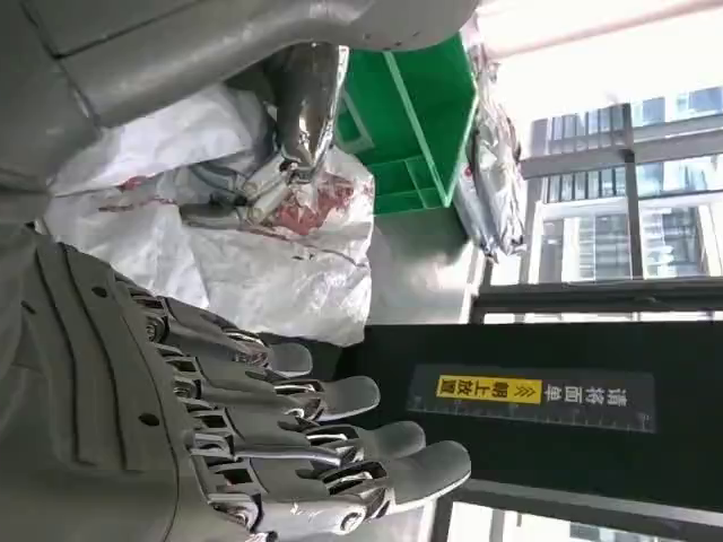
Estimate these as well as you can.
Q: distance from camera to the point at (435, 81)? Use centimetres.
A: 70.2cm
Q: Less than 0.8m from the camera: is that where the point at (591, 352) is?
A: yes
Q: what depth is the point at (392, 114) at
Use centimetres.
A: 51.7cm
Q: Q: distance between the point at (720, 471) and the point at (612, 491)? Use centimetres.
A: 6.7cm
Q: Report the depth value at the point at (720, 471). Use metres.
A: 0.311m
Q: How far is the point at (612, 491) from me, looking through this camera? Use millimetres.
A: 329mm
